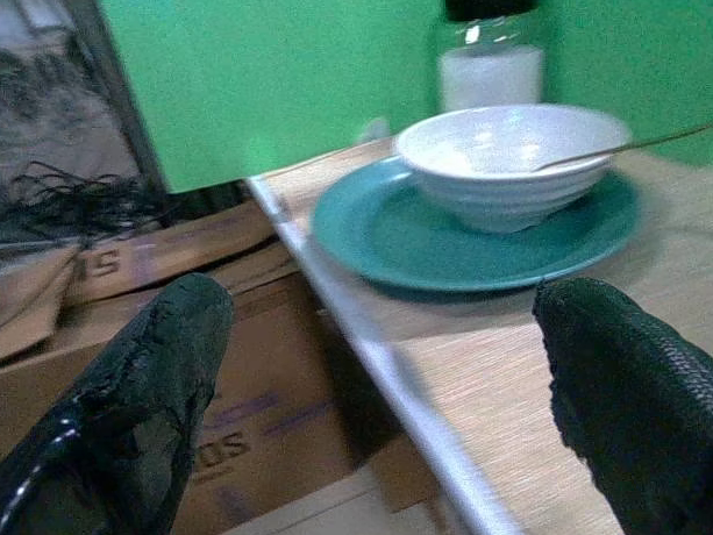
Is the point at (23,339) or the point at (546,265) the nearer one? The point at (546,265).
Tell me the distance from the viewpoint to the point at (580,379). Use centimetres. About 8.3 cm.
What's the camera's distance to the point at (434,302) in centimetres? About 30.0 cm.
Is the point at (171,444) farther from the camera than the point at (437,87), or is it the other way around? The point at (437,87).
what depth is the point at (339,12) at
Use centimetres. About 50.8 cm.
